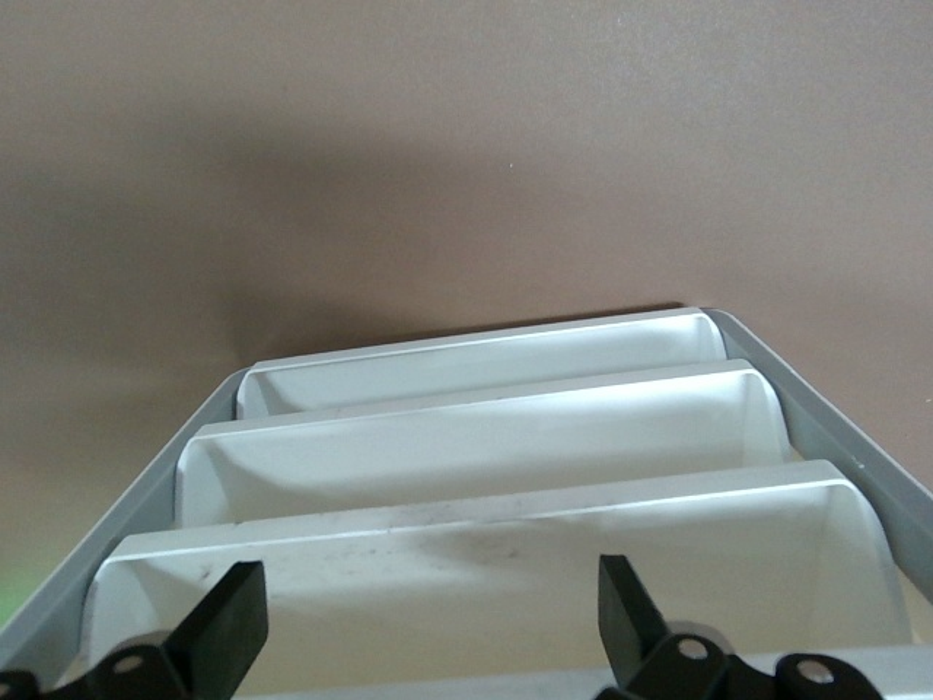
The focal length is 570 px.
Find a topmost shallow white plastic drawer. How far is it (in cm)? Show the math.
Pixel: (659, 339)
Edges: (239, 391), (718, 331)
Size in the image = √((718 − 239)² + (391 − 331)²) = 483 px
Physical size ≈ 25.5 cm
Distance from the camera = focal length × physical size ÷ size in the image = 570 × 25.5 ÷ 483 = 30.1 cm
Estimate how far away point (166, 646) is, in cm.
11.3
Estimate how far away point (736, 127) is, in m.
0.272
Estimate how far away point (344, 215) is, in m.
0.293
